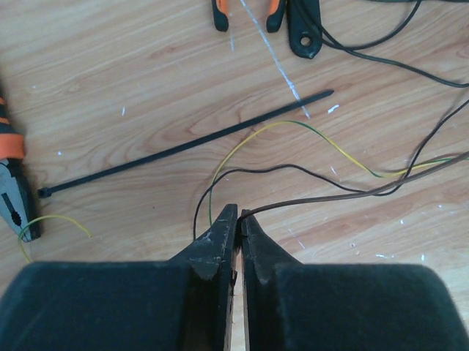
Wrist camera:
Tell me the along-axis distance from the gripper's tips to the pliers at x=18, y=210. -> 3.7 centimetres forward.
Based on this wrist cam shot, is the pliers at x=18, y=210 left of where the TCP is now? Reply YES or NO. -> YES
